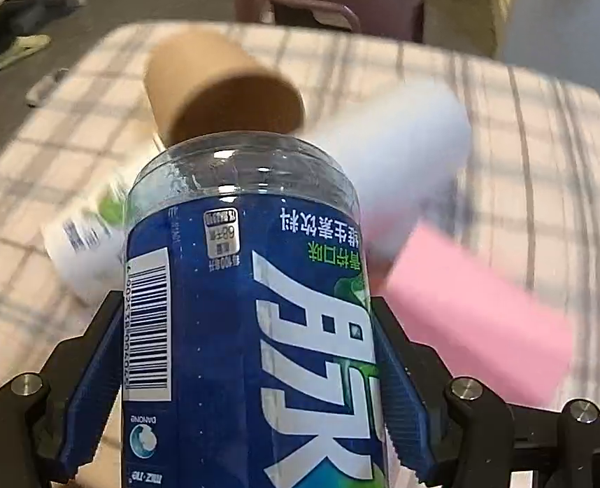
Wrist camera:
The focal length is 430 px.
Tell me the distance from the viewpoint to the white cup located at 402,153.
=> 20.8 cm.
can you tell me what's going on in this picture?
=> a black gripper is holding a clear container with a blue label over a table with a checked cloth, with brown, white and pink items lying behind it.
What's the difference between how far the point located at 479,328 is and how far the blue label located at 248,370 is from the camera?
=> 8.8 cm.
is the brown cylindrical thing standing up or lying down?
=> it's lying on its side.
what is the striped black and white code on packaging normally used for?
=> scanning the product at a checkout
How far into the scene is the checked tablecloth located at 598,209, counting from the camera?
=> 25.8 cm.
